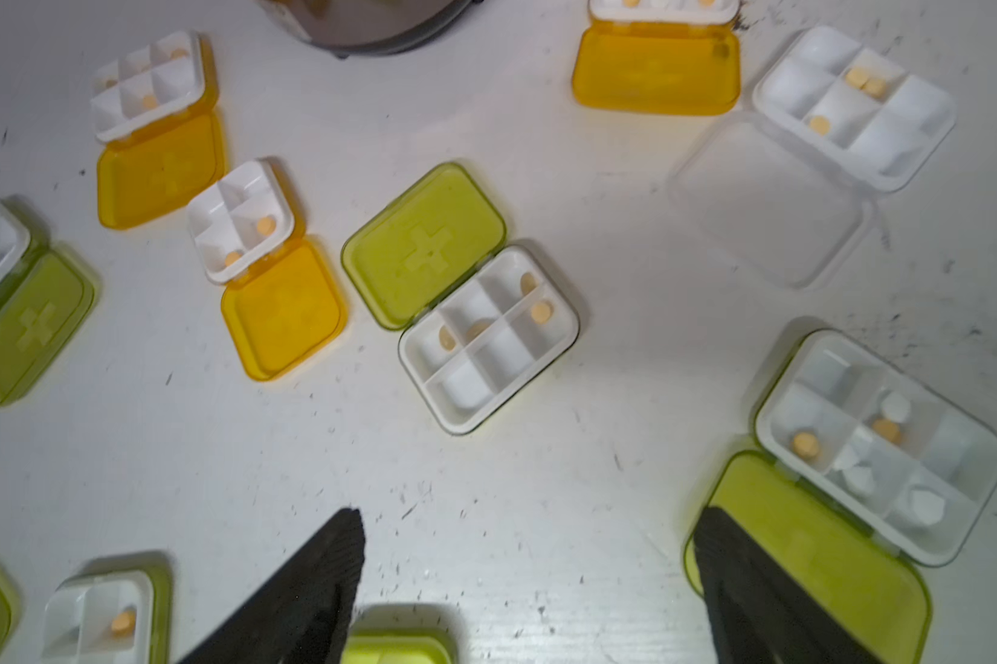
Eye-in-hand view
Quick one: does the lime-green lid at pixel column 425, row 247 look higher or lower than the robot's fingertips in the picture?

higher

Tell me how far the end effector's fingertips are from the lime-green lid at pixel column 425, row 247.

~20.2 centimeters

